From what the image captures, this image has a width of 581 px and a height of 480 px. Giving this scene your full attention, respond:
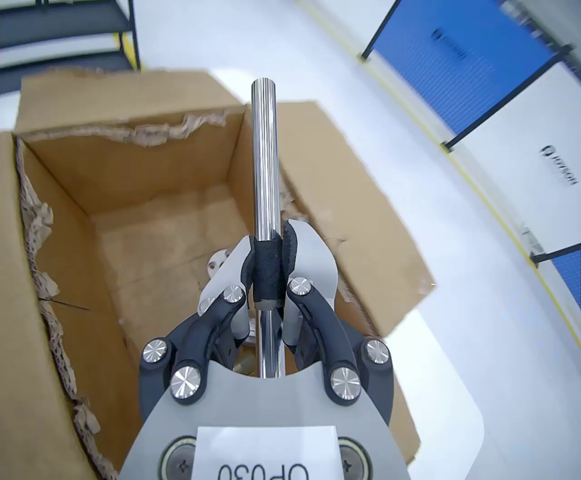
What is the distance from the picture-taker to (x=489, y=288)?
1.590 meters

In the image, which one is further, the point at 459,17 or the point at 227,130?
the point at 459,17

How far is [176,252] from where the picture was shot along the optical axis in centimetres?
32.9

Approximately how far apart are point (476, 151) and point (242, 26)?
2.587 metres

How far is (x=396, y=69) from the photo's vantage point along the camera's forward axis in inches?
90.17

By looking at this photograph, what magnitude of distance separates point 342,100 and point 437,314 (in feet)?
6.042

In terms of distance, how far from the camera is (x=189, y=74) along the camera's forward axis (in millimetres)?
278

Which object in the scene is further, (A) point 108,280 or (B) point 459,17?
(B) point 459,17

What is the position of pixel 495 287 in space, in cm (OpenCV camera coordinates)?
(174.2, 43.1, 162.1)

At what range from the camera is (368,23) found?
2.293 metres

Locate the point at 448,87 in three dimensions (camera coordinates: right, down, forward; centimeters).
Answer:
(169.2, -146.2, 201.0)

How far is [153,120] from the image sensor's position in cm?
22.9

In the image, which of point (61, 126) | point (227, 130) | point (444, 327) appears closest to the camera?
point (61, 126)

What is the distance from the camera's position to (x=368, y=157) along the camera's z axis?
5.540ft

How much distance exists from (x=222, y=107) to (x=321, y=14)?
362.1 centimetres

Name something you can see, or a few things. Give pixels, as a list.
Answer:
- steel rod (264, 158)

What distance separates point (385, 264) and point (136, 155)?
31.0cm

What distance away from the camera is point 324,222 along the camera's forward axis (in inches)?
9.30
